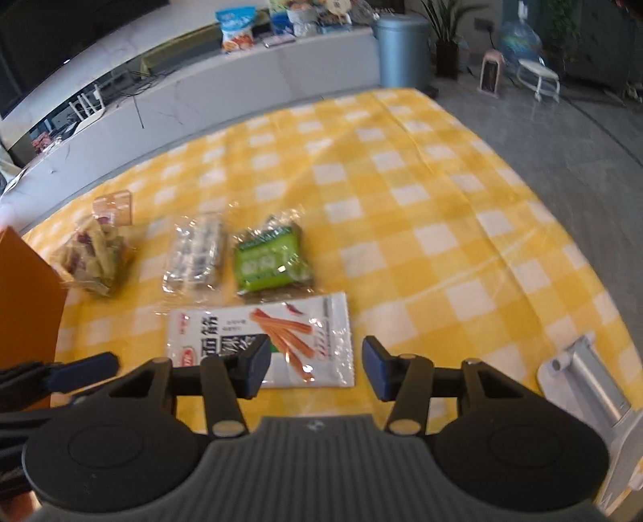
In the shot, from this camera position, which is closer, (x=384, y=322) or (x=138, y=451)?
(x=138, y=451)

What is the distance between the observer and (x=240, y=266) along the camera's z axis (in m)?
0.219

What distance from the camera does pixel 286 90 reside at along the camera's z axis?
47.96 inches

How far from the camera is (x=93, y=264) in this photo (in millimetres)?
222

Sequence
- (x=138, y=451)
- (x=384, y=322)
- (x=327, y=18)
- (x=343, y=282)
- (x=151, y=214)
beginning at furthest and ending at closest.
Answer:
(x=327, y=18)
(x=151, y=214)
(x=343, y=282)
(x=384, y=322)
(x=138, y=451)

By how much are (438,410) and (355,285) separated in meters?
0.107

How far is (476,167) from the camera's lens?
0.272m

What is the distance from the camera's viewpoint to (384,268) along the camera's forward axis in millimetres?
223

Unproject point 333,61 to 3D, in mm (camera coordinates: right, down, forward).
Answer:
(70, -967, 1140)

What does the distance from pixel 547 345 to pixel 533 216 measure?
5.04 inches

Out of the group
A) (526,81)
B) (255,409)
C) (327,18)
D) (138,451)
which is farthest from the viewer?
(526,81)

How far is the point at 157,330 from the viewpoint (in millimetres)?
220

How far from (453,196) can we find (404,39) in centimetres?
113.0

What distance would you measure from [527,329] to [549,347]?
2.4 cm

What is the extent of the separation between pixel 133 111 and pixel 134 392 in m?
1.494

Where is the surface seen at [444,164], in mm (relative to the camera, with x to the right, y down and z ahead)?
(132, -112, 280)

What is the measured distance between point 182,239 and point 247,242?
7.0 centimetres

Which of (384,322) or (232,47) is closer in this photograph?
(384,322)

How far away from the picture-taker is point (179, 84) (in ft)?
3.425

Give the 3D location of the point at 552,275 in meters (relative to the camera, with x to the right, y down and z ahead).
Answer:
(0.193, 0.004, 0.192)

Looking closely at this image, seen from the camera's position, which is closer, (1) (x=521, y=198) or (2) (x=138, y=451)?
(2) (x=138, y=451)

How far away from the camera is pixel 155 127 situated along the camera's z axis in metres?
1.164

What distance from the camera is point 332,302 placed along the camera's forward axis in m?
0.202
